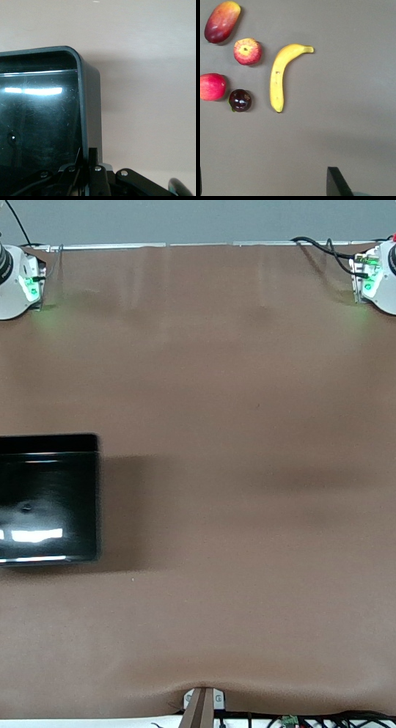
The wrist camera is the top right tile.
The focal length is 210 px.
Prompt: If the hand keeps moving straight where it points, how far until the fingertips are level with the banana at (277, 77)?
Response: About 388mm, forward only.

